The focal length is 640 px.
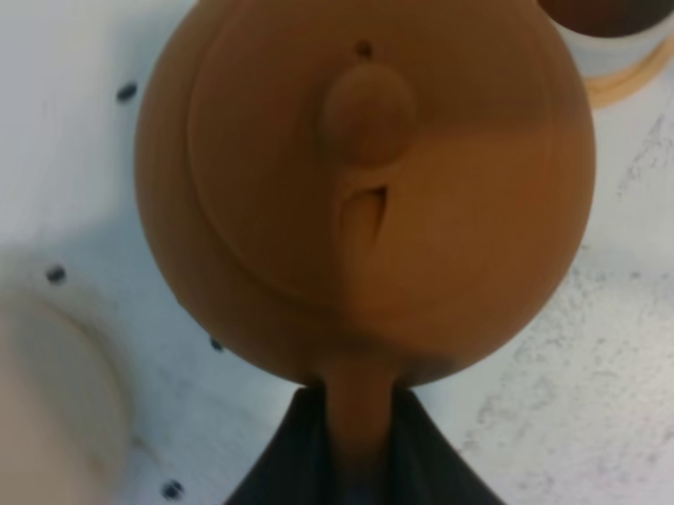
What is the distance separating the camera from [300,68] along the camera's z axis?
99 mm

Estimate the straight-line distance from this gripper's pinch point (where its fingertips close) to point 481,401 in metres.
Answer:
0.115

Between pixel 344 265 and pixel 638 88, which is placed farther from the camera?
pixel 638 88

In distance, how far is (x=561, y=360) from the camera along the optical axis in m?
0.221

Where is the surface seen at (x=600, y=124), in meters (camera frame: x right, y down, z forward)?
(0.086, -0.044, 0.214)

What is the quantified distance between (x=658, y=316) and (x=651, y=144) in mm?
57

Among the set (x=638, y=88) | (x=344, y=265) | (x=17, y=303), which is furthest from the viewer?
(x=17, y=303)

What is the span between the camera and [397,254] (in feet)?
0.321

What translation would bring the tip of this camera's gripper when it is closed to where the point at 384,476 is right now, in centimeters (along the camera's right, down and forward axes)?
(0.3, 0.4, -2.5)

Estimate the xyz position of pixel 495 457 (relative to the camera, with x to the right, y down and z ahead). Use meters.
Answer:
(0.054, 0.071, 0.227)

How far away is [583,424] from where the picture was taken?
8.71 inches

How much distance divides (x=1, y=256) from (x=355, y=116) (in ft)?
0.701

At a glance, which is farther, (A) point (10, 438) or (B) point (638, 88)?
(A) point (10, 438)

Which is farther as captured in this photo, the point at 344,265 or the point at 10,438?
the point at 10,438

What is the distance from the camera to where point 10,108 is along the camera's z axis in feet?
0.829

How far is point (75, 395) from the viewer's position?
9.84 inches

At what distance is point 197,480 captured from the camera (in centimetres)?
24.8

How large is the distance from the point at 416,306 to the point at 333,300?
13 millimetres

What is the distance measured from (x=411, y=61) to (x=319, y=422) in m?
0.059

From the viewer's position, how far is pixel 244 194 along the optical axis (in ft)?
0.325

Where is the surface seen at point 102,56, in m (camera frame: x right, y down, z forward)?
(-0.091, -0.076, 0.245)

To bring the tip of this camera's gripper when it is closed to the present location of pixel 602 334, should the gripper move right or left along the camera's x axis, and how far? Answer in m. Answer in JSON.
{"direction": "right", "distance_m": 0.085}

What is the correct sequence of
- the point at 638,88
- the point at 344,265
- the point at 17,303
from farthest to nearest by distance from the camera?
the point at 17,303 → the point at 638,88 → the point at 344,265

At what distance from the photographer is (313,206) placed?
0.321ft

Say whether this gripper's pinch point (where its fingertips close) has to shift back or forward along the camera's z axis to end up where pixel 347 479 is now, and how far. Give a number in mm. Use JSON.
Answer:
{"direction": "back", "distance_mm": 27}

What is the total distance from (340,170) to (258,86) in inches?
0.73
